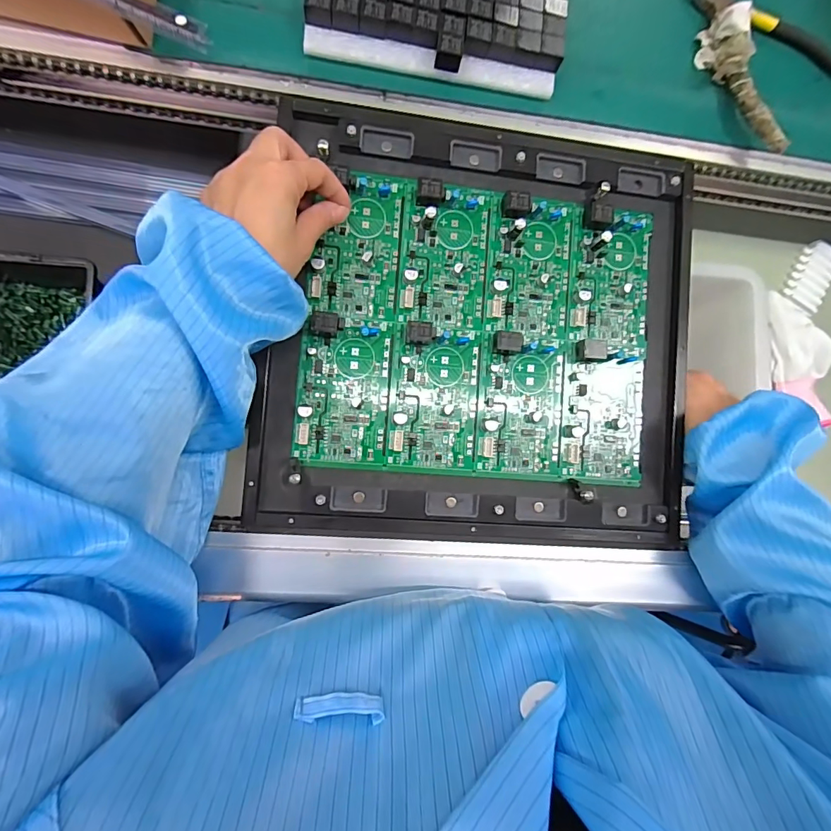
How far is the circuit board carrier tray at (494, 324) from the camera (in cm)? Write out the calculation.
Endpoints: (258, 358), (684, 355)
Physical span ~ 33.3 cm
Span in pixels = sqrt((684 - 258)**2 + (358 - 355)**2) = 426 px
Focal length ~ 450 px
Distance = focal length * physical span / span in pixels = 450 * 33.3 / 426 = 35.2 cm
